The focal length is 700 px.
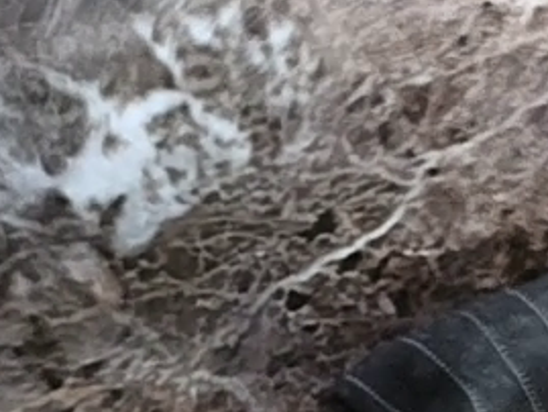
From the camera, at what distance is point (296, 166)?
12.8 cm

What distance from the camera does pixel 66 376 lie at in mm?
113

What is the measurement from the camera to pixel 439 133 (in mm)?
137

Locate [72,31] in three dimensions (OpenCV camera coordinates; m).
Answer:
(-0.036, -0.031, 0.118)

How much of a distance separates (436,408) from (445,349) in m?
0.010

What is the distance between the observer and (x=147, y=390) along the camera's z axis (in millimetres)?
117

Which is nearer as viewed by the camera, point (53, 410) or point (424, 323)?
point (53, 410)

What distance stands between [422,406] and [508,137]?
2.41 inches

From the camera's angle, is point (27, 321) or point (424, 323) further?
point (424, 323)

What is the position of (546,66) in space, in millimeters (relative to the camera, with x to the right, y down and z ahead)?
(62, -31, 147)

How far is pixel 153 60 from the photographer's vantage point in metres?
0.122

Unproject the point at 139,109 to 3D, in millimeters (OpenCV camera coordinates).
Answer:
(-24, -17, 120)

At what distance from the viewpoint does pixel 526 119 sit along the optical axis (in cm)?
14.4

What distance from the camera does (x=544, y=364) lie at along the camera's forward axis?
0.115 meters

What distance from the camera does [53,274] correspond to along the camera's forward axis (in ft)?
0.373

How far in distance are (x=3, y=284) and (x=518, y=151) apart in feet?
0.346

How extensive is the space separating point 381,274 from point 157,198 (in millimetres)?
44

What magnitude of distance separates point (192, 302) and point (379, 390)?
1.44 inches

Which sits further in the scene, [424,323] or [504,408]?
[424,323]

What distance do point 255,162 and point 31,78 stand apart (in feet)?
0.140

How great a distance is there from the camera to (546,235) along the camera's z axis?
144 millimetres
